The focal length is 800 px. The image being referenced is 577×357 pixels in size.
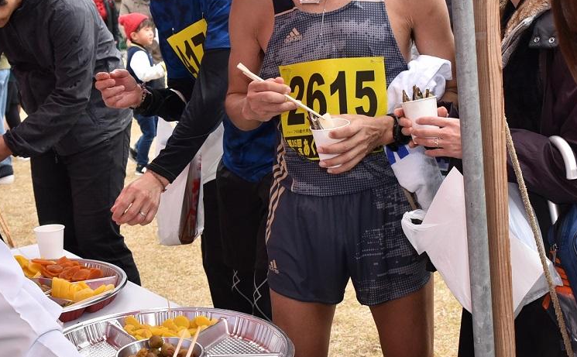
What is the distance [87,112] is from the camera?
3.19 metres

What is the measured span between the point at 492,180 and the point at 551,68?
419mm

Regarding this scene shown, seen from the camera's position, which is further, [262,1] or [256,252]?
[256,252]

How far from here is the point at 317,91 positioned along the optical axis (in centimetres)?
209

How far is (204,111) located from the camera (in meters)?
2.48

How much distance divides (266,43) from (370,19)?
1.01 feet

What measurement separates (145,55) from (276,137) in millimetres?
1138

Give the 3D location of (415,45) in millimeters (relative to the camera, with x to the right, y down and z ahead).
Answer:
(345, -363, 2188)

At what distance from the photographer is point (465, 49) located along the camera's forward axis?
5.04 ft

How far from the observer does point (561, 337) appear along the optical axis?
2095 millimetres

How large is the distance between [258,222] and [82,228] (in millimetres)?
941

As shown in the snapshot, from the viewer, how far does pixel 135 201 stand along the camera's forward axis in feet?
7.48

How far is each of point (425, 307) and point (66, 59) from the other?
1.66 metres

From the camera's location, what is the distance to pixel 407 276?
2140mm

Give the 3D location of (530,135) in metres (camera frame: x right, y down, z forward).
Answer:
(0.56, -0.10, 1.89)

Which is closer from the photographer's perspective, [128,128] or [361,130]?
[361,130]

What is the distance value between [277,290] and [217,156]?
0.83 metres

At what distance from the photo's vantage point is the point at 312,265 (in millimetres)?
2135

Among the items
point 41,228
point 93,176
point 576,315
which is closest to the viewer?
point 576,315

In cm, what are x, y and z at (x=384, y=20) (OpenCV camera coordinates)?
(25, -41, 206)

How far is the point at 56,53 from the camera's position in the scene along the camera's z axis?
3002mm

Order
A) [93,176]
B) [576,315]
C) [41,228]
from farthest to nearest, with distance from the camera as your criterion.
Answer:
[93,176], [41,228], [576,315]

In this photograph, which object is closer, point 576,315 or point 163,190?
point 576,315
